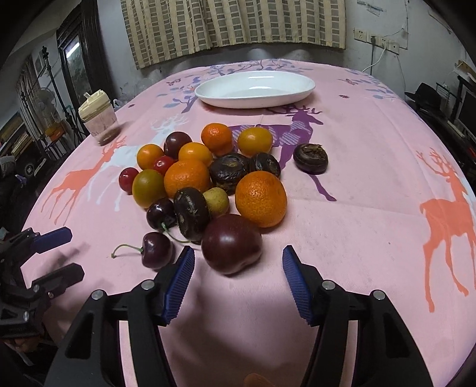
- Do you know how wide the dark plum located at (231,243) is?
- 4.0 cm
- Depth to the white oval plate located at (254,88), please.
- 37.2 cm
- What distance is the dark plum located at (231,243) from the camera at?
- 10.8 cm
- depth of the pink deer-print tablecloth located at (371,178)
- 16.3 cm
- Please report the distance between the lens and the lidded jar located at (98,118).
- 28.0 cm
